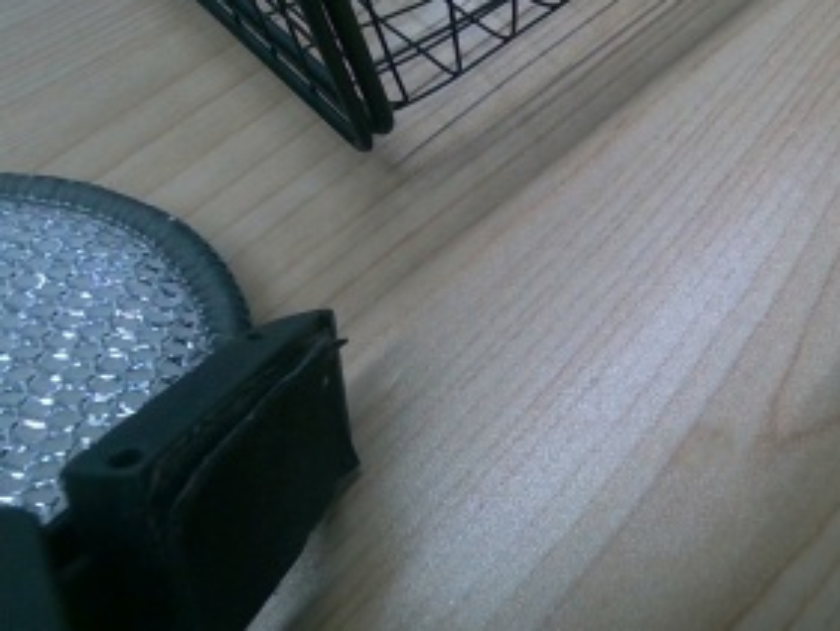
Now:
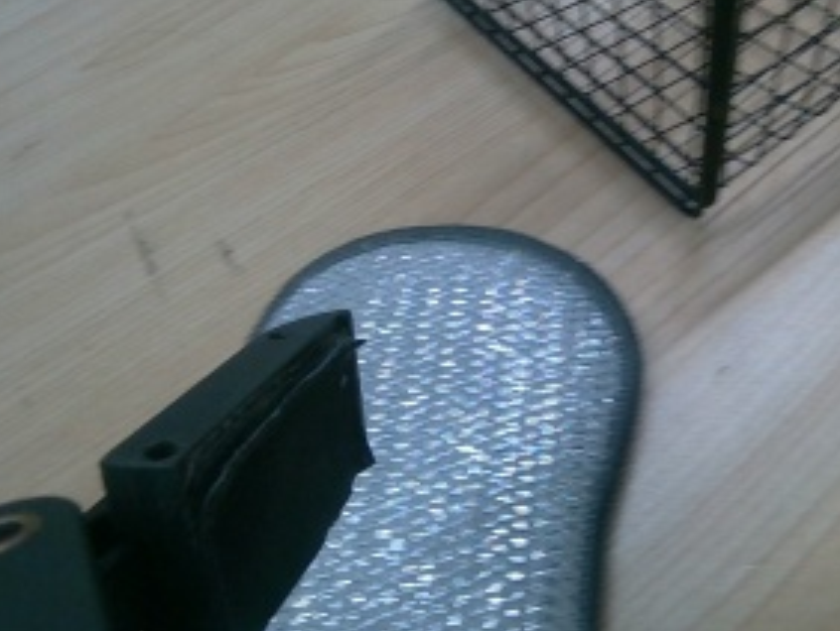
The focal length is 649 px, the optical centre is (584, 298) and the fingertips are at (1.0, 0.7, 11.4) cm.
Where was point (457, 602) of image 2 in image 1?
out of view
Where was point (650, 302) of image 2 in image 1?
[304, 279]
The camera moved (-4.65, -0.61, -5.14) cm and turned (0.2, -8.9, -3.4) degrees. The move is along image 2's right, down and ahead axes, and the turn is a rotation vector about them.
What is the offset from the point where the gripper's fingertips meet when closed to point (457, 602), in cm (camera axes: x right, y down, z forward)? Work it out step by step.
Match in image 1: out of view, so can't triangulate
Depth ≈ 12.6 cm
Right of the camera = (x - centre x) * depth / focal length = (457 - 584) * 12.6 / 649 = -2.5 cm
Down from the camera = (y - centre y) * depth / focal length = (602 - 298) * 12.6 / 649 = 5.9 cm
Offset = (right, down, depth) - fingertips = (-2.5, 5.9, 12.6) - (1.0, 0.7, 11.4) = (-3.5, 5.2, 1.2) cm
Would closing now pinch that exact spot? no
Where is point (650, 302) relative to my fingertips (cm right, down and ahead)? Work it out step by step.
Match in image 1: (304, 279)
Lens distortion: small
Corrected for the turn = (304, 279) rotated by (-0.2, 8.9, 3.4) degrees = (418, 269)
Parallax in x = 418 - 650 = -232 px
Pixels from centre = 418 - 584 = -166 px
Depth = (focal length * move right - pixels from centre * move ahead) / parallax = (649 * (-4.65) - (-166) * (-5.14)) / (-232) = (-3017.85 - 853.24) / (-232) = -3871.09 / (-232) = 16.7 cm
Right of the camera = (x - centre x) * depth / focal length = (650 - 584) * 16.7 / 649 = 1.7 cm
Down from the camera = (y - centre y) * depth / focal length = (302 - 298) * 16.7 / 649 = 0.1 cm
Offset = (right, down, depth) - fingertips = (1.7, 0.1, 16.7) - (1.0, 0.7, 11.4) = (0.7, -0.6, 5.3) cm
Would closing now pinch that exact spot? no
